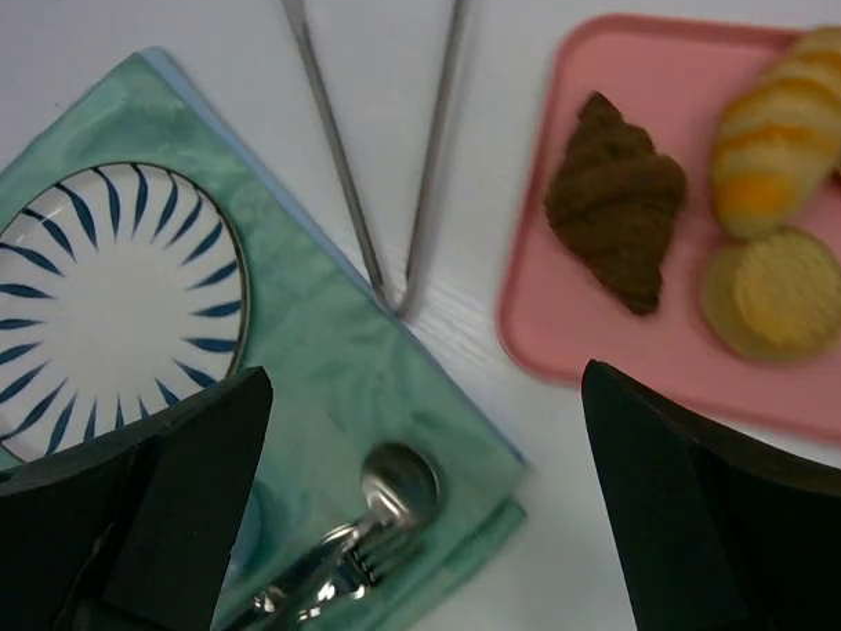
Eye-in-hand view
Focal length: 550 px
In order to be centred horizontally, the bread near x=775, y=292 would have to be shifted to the left.
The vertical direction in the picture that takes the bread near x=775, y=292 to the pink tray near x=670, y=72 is up.
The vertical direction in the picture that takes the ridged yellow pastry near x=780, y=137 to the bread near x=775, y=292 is down.
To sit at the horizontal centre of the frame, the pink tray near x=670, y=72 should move left.
